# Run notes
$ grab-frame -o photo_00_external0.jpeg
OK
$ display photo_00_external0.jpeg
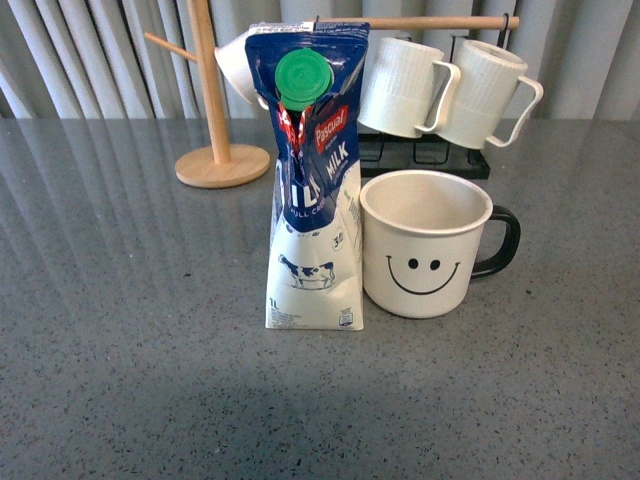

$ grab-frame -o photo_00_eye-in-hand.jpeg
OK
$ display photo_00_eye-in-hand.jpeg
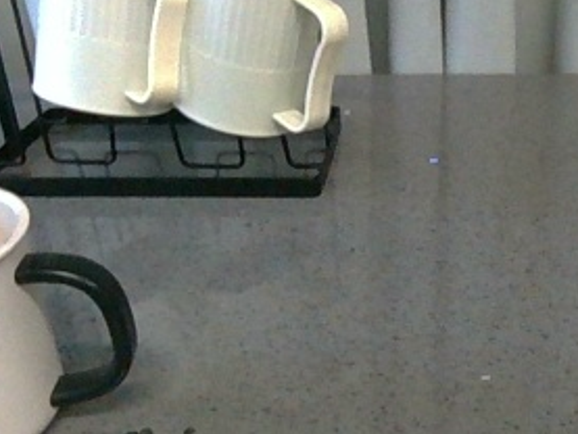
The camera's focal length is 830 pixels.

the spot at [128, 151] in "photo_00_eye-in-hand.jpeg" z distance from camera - 60.5 centimetres
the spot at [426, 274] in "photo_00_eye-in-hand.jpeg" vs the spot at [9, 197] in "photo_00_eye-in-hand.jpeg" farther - The spot at [426, 274] in "photo_00_eye-in-hand.jpeg"
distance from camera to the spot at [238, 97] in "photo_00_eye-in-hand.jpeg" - 47.6 centimetres
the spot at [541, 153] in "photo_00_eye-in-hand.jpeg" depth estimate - 56.4 centimetres
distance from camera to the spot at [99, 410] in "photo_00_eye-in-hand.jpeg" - 35.5 centimetres
